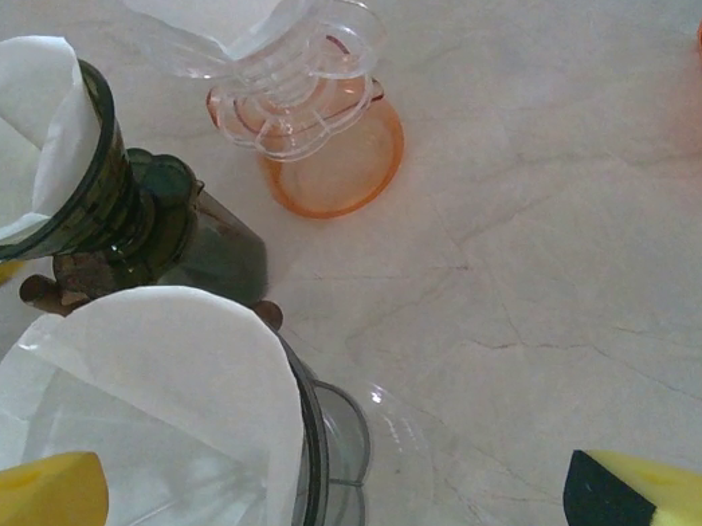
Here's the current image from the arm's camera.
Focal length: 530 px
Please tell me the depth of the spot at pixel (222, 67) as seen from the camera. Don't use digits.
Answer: two hundred twenty-five millimetres
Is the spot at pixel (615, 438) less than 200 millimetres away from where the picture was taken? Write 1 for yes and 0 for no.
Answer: 0
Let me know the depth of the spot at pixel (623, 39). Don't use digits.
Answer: three hundred sixty-one millimetres
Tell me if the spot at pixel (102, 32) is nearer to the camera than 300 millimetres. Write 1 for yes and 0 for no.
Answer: 0
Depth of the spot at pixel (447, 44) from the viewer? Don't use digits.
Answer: four hundred millimetres
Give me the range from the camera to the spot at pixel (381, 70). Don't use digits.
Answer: four hundred eight millimetres
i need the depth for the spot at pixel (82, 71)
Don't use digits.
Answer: two hundred seventeen millimetres
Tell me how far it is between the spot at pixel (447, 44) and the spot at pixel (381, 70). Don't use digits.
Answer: fifty-one millimetres
